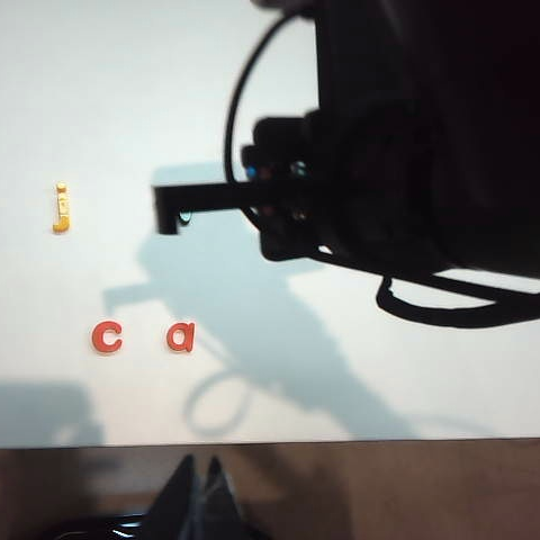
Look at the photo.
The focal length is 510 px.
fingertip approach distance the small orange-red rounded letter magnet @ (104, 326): 26 cm
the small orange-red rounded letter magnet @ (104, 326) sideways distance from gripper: left 11 cm
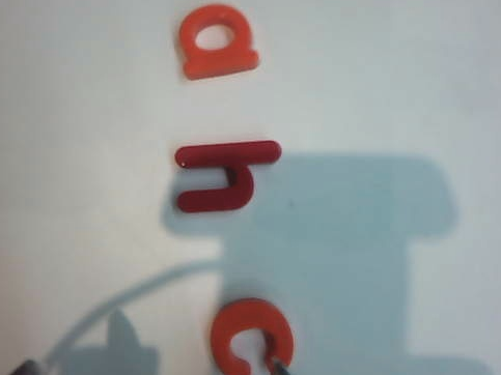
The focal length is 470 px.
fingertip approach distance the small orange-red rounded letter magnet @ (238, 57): 8 cm
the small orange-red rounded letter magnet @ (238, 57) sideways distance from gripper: right 2 cm
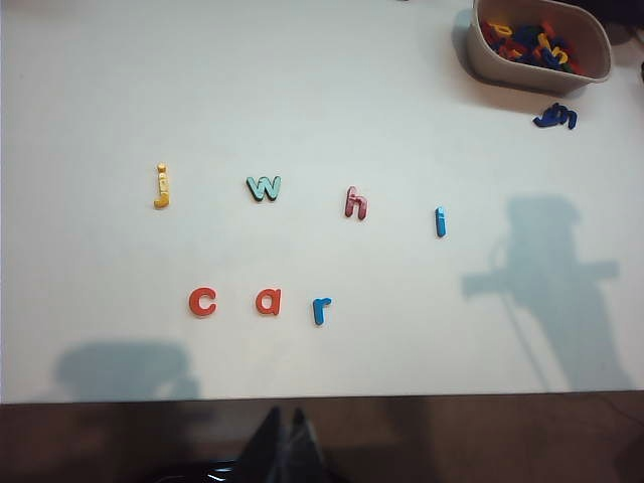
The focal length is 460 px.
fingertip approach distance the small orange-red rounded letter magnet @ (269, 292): 28 cm
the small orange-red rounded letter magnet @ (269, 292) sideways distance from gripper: left 5 cm
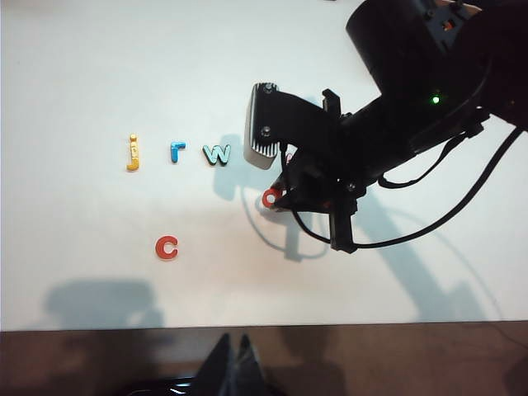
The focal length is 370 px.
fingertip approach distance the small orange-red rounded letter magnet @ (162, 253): 25 cm
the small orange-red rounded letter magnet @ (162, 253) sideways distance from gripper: left 11 cm
